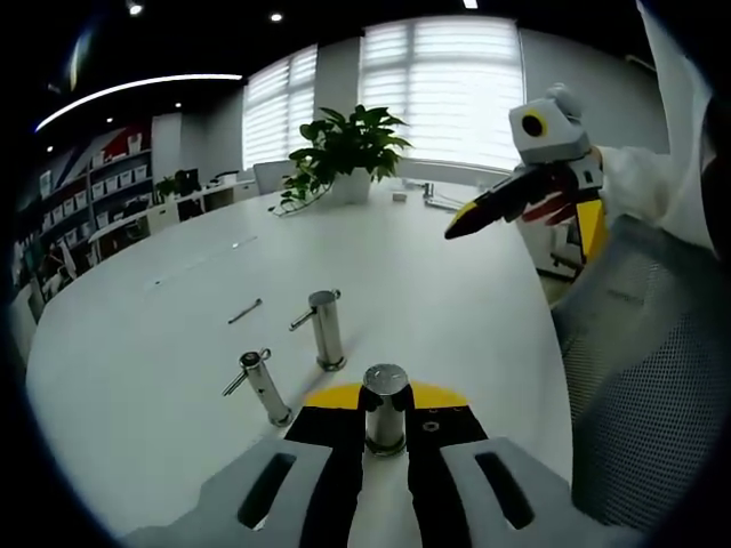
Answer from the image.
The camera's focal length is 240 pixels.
[request] depth check: pixel 326,129 vs pixel 546,105, which is farther
[reply] pixel 326,129
[request] how far pixel 441,285 from pixel 472,146
[metres] Digits only.
[reply] 2.20
[request] Tell me how far into the scene pixel 472,146 sits, measured from the camera. [metres] Digits only.
[reply] 1.94
[request] pixel 441,285 or pixel 318,78 nearer to camera
[reply] pixel 441,285
